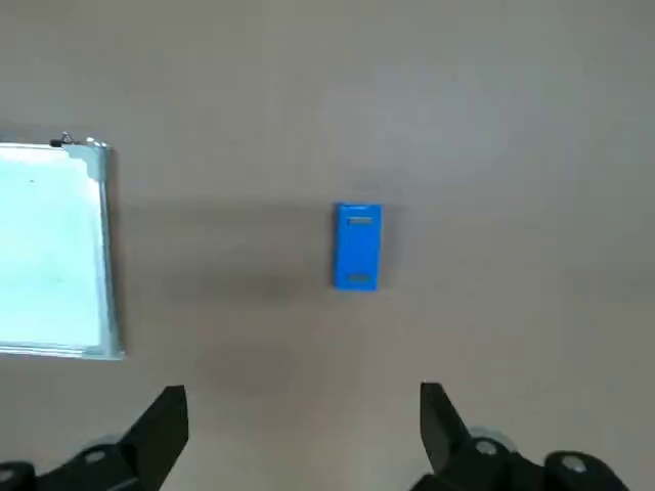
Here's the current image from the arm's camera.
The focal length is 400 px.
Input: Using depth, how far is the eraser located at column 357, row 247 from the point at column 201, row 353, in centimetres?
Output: 27.4 centimetres
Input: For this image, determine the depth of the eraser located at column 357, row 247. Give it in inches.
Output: 19.0 inches
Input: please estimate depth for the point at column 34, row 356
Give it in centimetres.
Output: 57.6 centimetres
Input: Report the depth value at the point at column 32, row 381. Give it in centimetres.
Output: 58.5 centimetres
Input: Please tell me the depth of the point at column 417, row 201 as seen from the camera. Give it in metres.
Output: 0.499 metres
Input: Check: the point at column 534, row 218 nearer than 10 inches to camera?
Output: No
